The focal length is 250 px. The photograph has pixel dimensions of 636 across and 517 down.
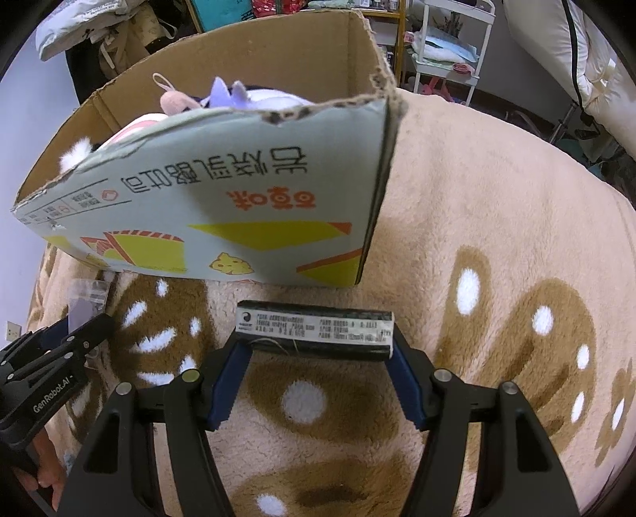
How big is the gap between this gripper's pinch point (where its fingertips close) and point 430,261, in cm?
8.1

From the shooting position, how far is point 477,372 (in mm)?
116

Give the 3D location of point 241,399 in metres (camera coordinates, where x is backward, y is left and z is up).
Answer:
(-0.125, 0.045, -0.080)

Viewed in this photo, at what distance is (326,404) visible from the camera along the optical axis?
0.12 meters

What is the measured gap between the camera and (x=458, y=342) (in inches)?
4.89

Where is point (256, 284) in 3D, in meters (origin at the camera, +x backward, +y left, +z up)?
(-0.143, 0.036, -0.012)

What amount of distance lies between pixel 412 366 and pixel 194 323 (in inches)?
5.16

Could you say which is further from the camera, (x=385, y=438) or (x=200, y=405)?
(x=385, y=438)

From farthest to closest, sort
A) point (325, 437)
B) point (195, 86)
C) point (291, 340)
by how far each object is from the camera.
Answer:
point (195, 86)
point (325, 437)
point (291, 340)

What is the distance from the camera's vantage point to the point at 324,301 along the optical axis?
14.1 cm

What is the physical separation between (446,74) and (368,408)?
784 millimetres

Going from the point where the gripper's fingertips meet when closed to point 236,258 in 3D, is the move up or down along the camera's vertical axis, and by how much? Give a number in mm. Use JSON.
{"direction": "up", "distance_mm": 39}

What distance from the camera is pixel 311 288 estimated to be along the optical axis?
0.469 ft

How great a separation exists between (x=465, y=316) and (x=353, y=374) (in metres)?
0.08

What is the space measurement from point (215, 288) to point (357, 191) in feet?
0.39

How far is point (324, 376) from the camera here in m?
0.13

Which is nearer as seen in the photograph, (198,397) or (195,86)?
(198,397)

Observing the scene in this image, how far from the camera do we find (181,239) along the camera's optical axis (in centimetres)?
8.9

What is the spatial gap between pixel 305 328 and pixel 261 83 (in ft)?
0.57

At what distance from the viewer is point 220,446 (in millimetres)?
114

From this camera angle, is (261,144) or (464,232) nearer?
(261,144)

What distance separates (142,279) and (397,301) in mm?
183

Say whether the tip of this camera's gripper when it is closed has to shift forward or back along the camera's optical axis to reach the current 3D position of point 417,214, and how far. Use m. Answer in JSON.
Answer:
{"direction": "forward", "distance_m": 0.027}

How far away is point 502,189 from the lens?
0.520ft

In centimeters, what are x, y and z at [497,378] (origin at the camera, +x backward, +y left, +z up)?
(-11.2, -11.5, -7.3)

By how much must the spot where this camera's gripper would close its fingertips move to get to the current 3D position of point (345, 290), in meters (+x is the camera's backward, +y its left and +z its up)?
(-0.013, -0.016, 0.022)

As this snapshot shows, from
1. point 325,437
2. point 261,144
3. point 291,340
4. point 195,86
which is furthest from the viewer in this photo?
point 195,86
